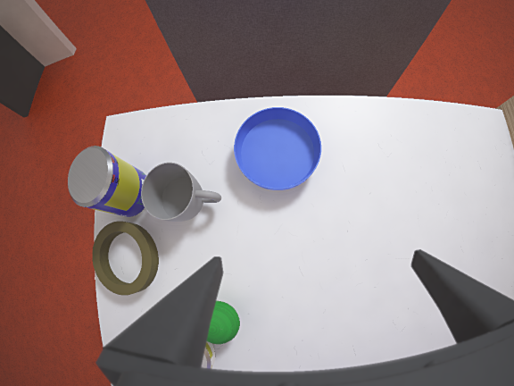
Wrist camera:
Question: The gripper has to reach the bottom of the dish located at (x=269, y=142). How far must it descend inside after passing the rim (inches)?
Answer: Approx. 1.0 in.

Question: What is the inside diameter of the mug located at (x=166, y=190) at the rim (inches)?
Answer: Approx. 2.7 in.

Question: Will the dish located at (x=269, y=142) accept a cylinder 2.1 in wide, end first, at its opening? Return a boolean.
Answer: True

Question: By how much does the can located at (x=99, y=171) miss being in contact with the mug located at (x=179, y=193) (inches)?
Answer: Approx. 0.6 in.

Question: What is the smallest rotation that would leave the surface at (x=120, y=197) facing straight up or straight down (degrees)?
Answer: Approx. 90 degrees.

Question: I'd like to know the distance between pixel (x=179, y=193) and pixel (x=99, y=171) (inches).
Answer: Approx. 4.9 in.

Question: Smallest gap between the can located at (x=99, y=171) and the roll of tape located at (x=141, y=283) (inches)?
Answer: Approx. 0.3 in.

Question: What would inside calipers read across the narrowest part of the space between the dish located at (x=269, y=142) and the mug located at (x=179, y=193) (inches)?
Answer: Approx. 1.5 in.

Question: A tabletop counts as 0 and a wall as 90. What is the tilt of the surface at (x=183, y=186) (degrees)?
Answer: Approx. 0 degrees.

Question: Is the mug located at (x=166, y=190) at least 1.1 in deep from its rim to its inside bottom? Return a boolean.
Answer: True

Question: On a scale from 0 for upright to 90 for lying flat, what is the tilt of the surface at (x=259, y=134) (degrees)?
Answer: Approx. 90 degrees.

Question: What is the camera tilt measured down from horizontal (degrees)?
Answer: Approx. 78 degrees.

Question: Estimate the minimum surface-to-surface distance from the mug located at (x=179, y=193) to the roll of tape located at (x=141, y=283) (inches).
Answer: Approx. 1.5 in.

